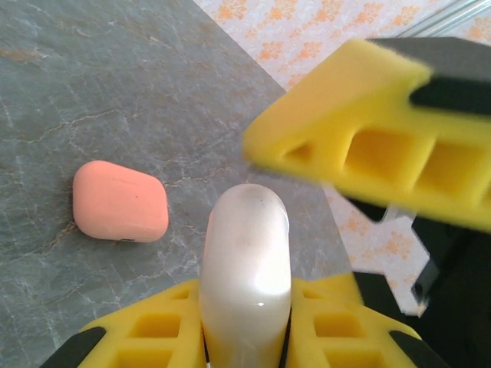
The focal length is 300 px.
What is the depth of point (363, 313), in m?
0.067
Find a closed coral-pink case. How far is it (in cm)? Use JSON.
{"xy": [120, 202], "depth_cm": 16.6}
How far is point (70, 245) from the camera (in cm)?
15.4
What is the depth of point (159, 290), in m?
0.190
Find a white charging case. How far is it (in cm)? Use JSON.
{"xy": [245, 261], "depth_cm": 6.2}
